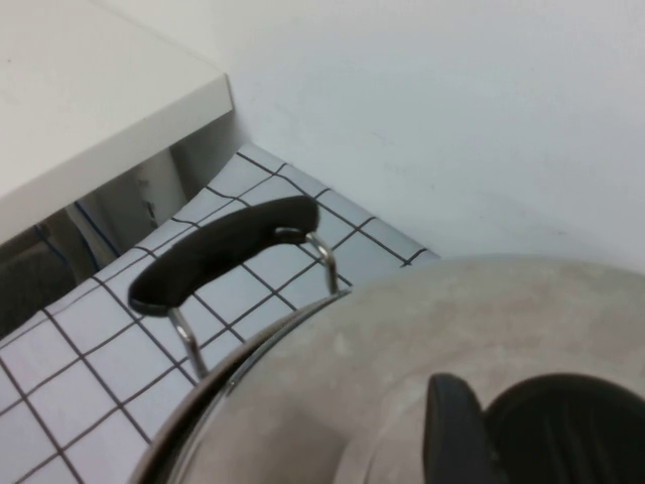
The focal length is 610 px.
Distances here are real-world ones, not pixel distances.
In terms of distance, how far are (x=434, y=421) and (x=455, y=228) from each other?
1.132 ft

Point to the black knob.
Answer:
(564,429)

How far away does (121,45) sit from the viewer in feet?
1.80

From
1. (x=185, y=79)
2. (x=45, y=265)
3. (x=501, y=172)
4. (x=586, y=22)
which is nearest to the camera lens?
(x=586, y=22)

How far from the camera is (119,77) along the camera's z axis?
0.51m

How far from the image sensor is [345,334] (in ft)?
0.65

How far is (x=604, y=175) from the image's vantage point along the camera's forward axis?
0.32 m

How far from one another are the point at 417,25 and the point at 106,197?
369mm

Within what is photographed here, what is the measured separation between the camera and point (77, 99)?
49.1 centimetres

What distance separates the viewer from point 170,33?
0.56 m

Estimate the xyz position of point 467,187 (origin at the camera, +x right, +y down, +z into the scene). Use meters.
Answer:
(0.095, -0.044, 0.396)

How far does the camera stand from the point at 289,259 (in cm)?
46.6

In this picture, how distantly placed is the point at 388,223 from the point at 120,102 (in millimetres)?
233

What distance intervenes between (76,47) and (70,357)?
0.953 ft

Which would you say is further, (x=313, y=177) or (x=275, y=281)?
(x=313, y=177)

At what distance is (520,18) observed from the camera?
0.30m

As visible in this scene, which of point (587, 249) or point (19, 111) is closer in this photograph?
point (587, 249)

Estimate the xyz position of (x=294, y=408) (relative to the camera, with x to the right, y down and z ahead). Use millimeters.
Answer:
(-8, 46, 185)
